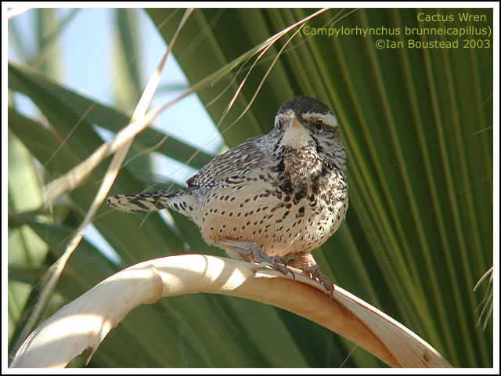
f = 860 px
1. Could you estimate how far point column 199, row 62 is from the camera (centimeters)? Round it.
49 cm from the camera.
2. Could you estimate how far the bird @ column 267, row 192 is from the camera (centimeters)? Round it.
47 cm from the camera.
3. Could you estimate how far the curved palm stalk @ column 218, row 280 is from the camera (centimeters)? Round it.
37 cm from the camera.
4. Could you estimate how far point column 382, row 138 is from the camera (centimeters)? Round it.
47 cm from the camera.
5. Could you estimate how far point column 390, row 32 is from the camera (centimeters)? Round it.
47 cm from the camera.
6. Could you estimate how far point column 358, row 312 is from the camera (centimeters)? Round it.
40 cm from the camera.
